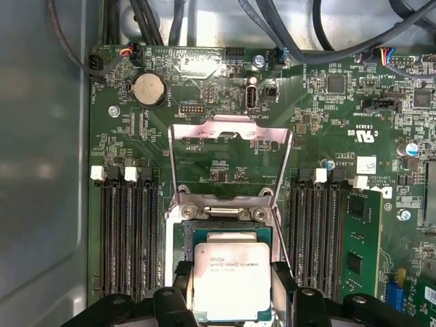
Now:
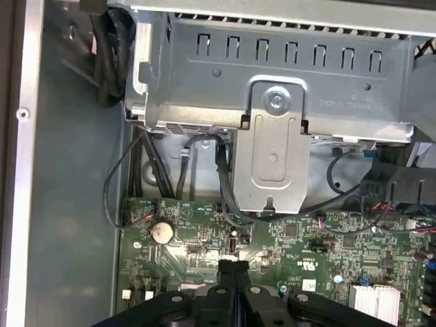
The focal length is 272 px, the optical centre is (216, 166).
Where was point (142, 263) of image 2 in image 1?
[122, 138]
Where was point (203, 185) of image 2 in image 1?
[205, 34]
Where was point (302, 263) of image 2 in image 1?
[355, 133]
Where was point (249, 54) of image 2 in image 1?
out of view
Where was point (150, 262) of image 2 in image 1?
[134, 137]
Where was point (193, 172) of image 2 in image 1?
[191, 18]
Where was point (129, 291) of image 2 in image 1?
[100, 168]
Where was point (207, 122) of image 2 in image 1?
out of view
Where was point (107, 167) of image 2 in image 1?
out of view
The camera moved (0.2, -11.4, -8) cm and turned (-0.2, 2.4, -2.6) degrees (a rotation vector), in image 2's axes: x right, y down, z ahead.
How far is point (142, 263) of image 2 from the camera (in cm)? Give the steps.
Same point in image 1: (122, 138)
Lens distortion: small
Corrected for the turn = (122, 138) rotated by (0.2, -2.4, 2.6) degrees = (110, 132)
Shift in y = 132 - 263 = -131 px
Pixels from centre = 132 - 166 = -34 px
Depth = (focal length · move down - pixels from centre · move ahead) / shift = (272 · (-11.4) - (-34) · (-8)) / (-131) = (-3100.8 - 272) / (-131) = -3372.8 / (-131) = 25.7 cm
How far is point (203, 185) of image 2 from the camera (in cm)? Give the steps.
Same point in image 1: (205, 34)
Lens distortion: small
Corrected for the turn = (205, 34) rotated by (0.2, -2.4, 2.6) degrees = (200, 32)
Shift in y = 32 - 185 = -153 px
Pixels from centre = 32 - 166 = -134 px
Depth = (focal length · move down - pixels from centre · move ahead) / shift = (272 · (-11.4) - (-134) · (-8)) / (-153) = (-3100.8 - 1072) / (-153) = -4172.8 / (-153) = 27.3 cm
